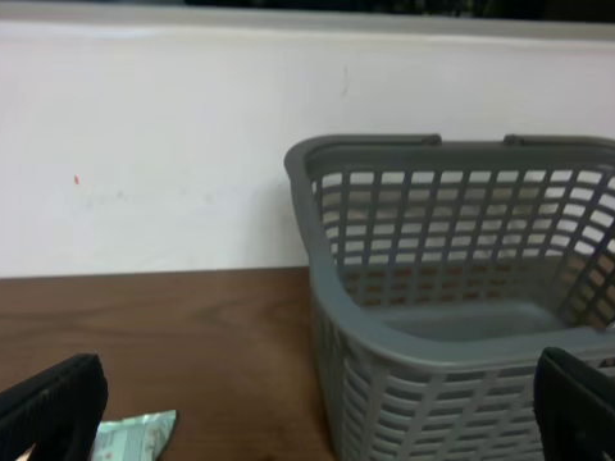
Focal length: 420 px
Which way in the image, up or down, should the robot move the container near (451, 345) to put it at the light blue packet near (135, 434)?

down

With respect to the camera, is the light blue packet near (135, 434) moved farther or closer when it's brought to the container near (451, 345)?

closer

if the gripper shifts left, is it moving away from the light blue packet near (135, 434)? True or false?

false

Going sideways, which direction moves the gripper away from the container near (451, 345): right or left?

left

